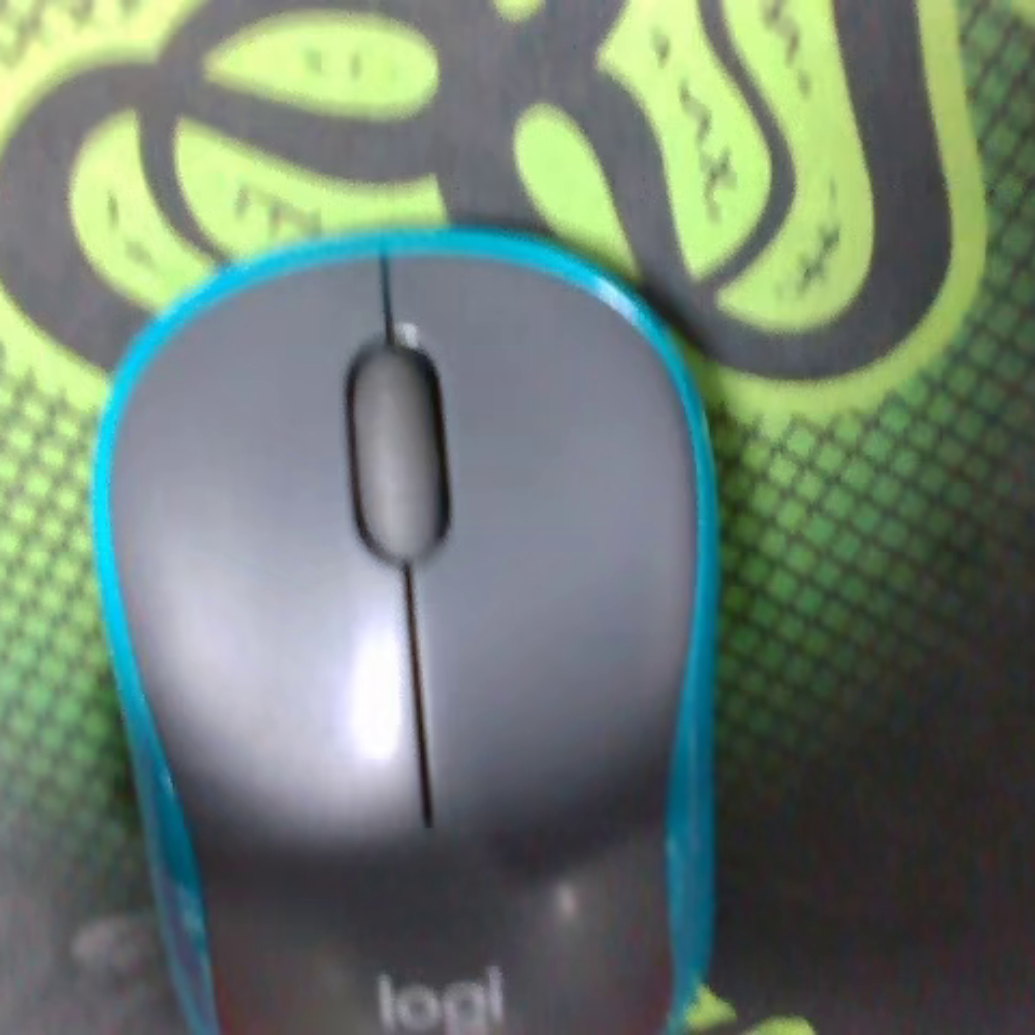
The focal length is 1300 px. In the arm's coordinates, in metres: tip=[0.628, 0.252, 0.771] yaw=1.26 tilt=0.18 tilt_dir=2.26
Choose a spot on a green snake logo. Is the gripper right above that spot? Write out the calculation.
Green snake logo: pixel (764, 160)
Where the gripper would land: (507, 844)
Gap right in the image ~ 0.028 m
Gap up in the image ~ 0.063 m
Image right, in the arm's axes = (cos(yaw), sin(yaw)) = (cos(1.26), sin(1.26)) = (0.306, 0.952)
Image up, in the arm's axes = (-sin(yaw), cos(yaw)) = (-0.952, 0.306)
Move = gap right * image right + gap up * image up = 0.028 * (0.306, 0.952) + 0.063 * (-0.952, 0.306) = (-0.051, 0.046) m
New position = tip + move = (0.628, 0.252) + (-0.051, 0.046) = (0.577, 0.298) m
Length of the move = sqrt((-0.051)**2 + 0.046**2) = 0.069 m
Lined up (within 0.02 m)? 0.069 >= 0.02, so no
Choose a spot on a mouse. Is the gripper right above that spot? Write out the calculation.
Mouse: pixel (404, 497)
Where the gripper would land: (507, 844)
Gap right in the image ~ -0.009 m
Gap up in the image ~ 0.035 m
Image right, in the arm's axes = (cos(yaw), sin(yaw)) = (cos(1.26), sin(1.26)) = (0.306, 0.952)
Image up, in the arm's axes = (-sin(yaw), cos(yaw)) = (-0.952, 0.306)
Move = gap right * image right + gap up * image up = -0.009 * (0.306, 0.952) + 0.035 * (-0.952, 0.306) = (-0.036, 0.002) m
New position = tip + move = (0.628, 0.252) + (-0.036, 0.002) = (0.592, 0.254) m
Length of the move = sqrt((-0.036)**2 + 0.002**2) = 0.036 m
Lined up (within 0.02 m)? 0.036 >= 0.02, so no
